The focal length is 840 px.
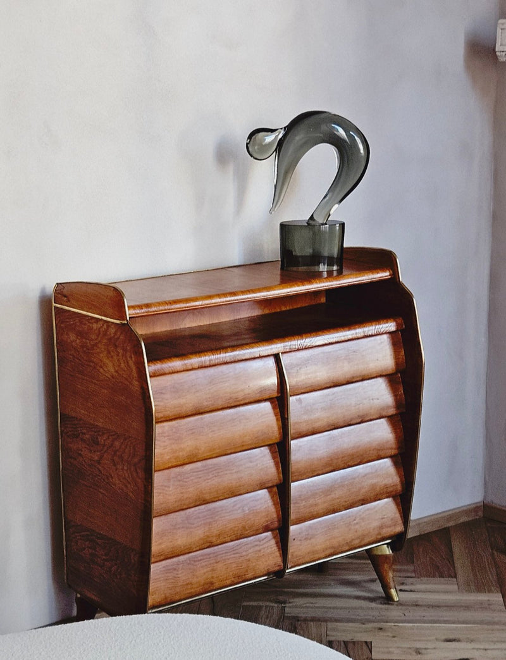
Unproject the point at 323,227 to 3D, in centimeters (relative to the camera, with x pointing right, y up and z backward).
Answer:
(19, 27, -224)

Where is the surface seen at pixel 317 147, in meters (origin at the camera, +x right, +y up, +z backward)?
(0.20, 0.55, -2.54)

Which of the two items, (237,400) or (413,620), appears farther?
(413,620)

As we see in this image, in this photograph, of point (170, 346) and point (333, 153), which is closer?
point (170, 346)

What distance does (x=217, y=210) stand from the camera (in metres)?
2.38

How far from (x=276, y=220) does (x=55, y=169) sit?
703 mm

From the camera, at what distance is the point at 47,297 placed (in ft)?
6.98

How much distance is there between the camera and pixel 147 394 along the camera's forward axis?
5.90ft

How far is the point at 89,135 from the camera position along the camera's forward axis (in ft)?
6.96

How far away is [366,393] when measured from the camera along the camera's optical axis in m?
2.26

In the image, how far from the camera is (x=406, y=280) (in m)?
2.79

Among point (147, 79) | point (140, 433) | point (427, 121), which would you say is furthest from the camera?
point (427, 121)

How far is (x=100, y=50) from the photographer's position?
210 cm

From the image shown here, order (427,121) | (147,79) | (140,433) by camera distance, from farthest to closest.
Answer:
(427,121) → (147,79) → (140,433)

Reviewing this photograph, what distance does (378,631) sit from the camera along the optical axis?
2322 mm

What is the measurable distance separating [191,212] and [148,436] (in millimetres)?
764

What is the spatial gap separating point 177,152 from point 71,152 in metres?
0.31

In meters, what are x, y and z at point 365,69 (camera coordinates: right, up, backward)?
(0.35, 0.80, -2.58)

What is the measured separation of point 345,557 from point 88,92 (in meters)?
1.65

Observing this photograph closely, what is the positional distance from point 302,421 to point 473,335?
1.08 meters

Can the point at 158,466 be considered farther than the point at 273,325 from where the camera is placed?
No

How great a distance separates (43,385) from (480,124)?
1.70m

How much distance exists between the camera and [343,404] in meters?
2.21
